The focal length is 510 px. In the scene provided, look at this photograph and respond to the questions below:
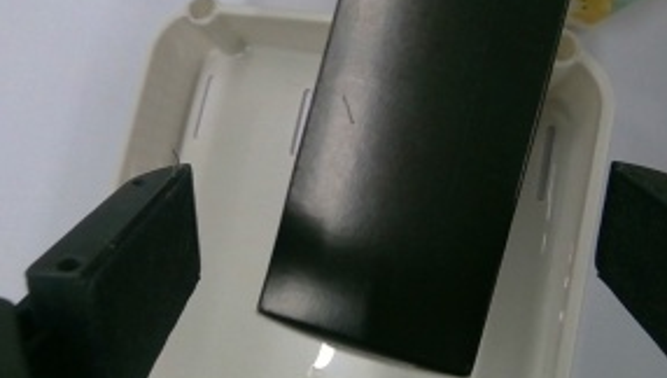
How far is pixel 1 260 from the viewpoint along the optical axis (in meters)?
0.289

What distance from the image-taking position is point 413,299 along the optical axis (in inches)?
4.24

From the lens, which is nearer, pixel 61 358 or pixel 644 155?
pixel 61 358

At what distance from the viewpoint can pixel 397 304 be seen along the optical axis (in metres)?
0.108

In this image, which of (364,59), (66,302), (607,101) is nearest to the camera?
(66,302)

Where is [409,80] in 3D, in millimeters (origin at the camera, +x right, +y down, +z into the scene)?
(16, -23, 107)

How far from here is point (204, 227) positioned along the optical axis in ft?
0.860

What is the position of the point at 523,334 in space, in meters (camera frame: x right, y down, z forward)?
(0.083, 0.063, 0.221)

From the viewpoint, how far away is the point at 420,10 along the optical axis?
10.6cm

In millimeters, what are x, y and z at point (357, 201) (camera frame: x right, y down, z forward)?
(5, 3, 109)

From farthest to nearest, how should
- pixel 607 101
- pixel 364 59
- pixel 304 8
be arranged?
pixel 304 8 → pixel 607 101 → pixel 364 59

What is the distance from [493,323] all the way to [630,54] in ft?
0.454

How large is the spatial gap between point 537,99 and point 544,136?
137 millimetres

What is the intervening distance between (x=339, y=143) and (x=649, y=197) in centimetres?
5.9

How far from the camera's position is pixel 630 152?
223 mm

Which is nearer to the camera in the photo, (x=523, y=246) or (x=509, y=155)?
(x=509, y=155)

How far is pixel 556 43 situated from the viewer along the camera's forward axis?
0.335 feet

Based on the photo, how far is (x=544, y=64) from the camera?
4.02 inches

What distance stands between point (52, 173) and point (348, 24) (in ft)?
0.799

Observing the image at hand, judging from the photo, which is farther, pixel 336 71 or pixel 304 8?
pixel 304 8

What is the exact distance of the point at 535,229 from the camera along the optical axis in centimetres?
22.5

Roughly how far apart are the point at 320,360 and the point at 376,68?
0.170 m

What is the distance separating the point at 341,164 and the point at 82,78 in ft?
0.794
